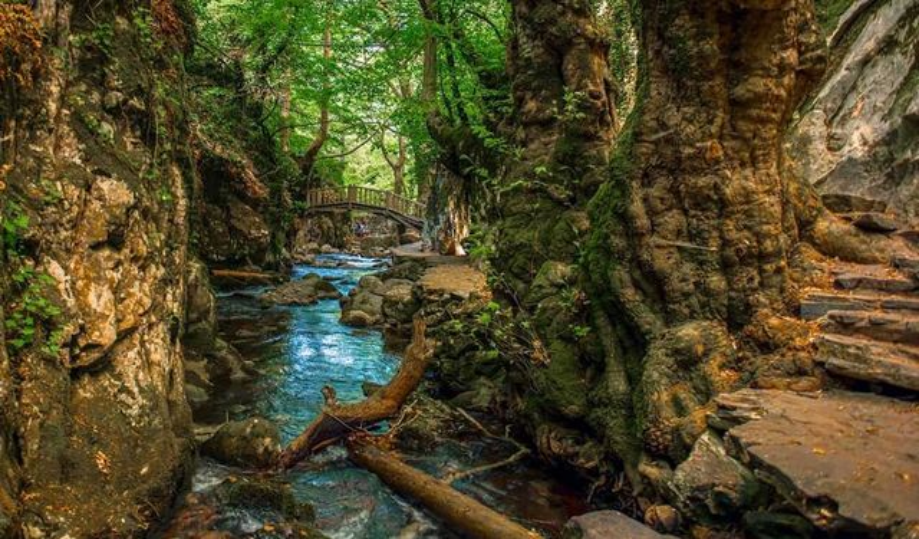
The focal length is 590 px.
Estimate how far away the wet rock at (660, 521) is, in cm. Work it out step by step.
Edges: (644, 518), (681, 518)
Physical span ~ 29.3 cm
Span in pixels = 681 - 644 = 37 px
Depth = focal length * physical span / span in pixels = 590 * 29.3 / 37 = 467.2 cm
